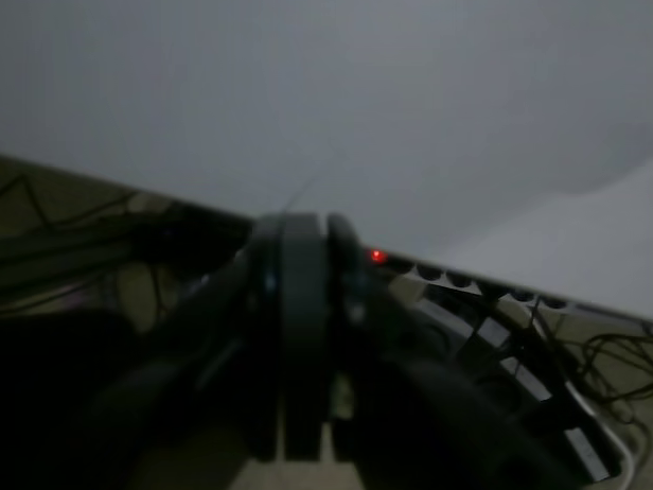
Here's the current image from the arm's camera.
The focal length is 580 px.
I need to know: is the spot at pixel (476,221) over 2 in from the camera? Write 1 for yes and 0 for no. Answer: 1
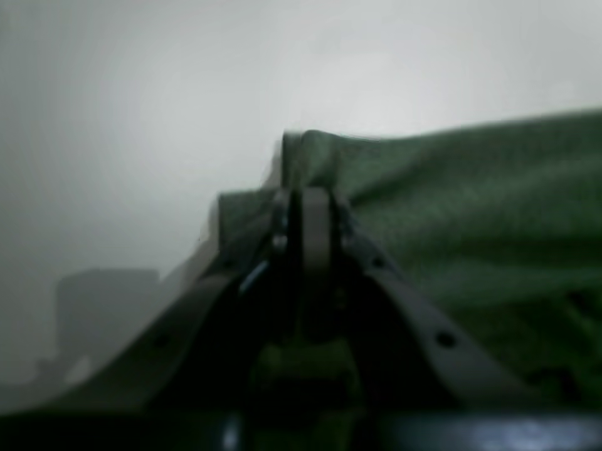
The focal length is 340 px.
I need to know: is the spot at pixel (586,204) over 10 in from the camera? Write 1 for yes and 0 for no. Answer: 0
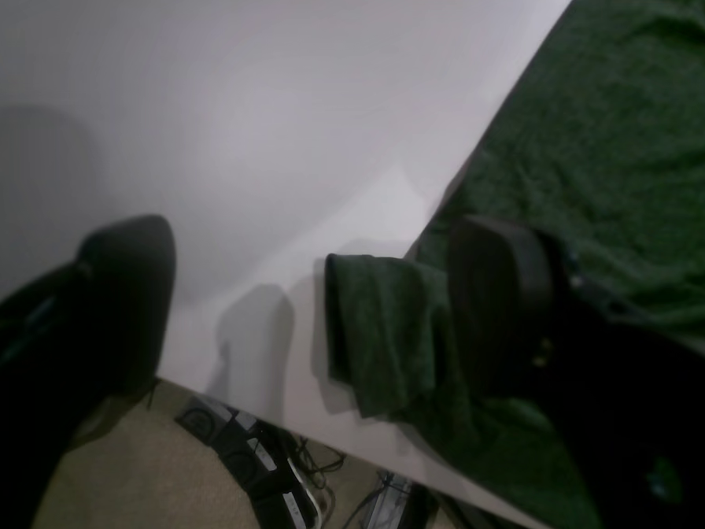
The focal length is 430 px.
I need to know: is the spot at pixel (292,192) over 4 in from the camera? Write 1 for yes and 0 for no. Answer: 1
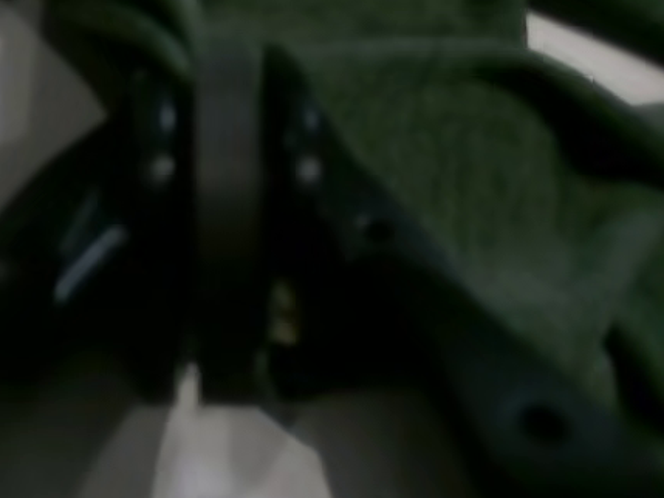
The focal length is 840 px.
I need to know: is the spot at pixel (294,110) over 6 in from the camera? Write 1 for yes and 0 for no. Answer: 0
